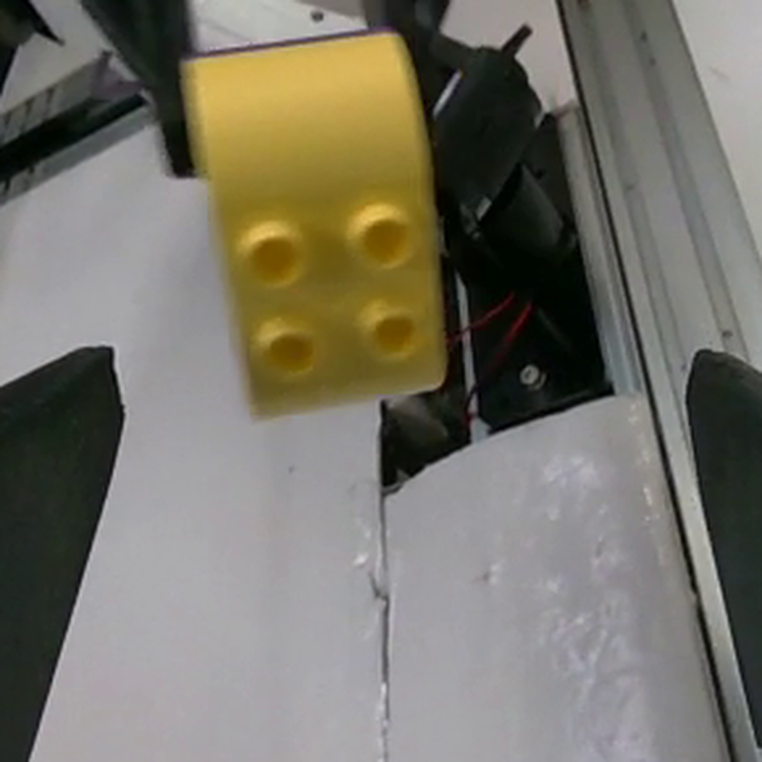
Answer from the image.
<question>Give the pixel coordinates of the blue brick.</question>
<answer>no blue brick in view</answer>
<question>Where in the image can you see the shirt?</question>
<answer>not in the image</answer>
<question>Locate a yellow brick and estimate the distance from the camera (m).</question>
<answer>[319, 229], 0.147 meters</answer>
